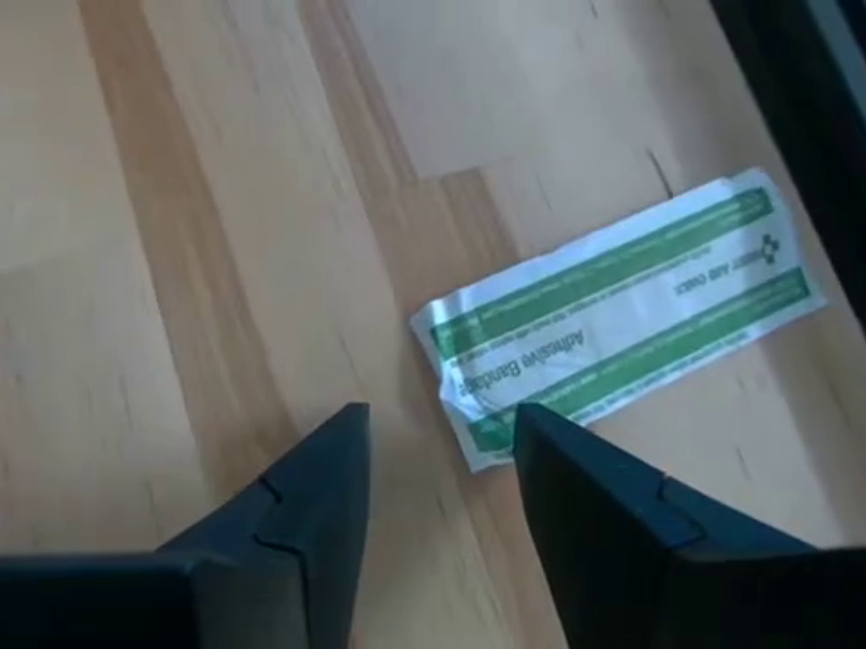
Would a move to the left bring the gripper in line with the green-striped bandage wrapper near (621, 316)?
no
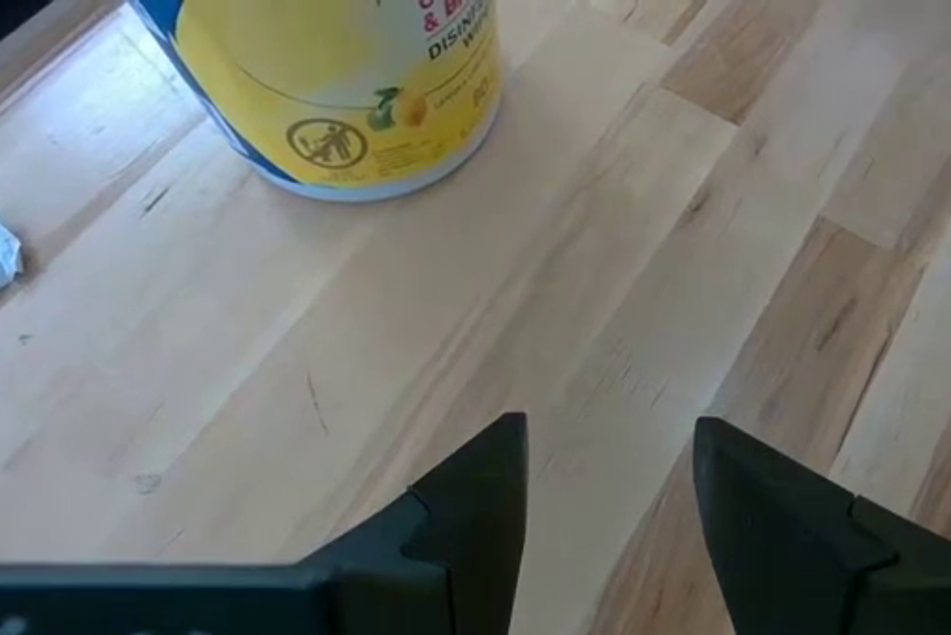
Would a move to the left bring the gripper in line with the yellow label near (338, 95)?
yes
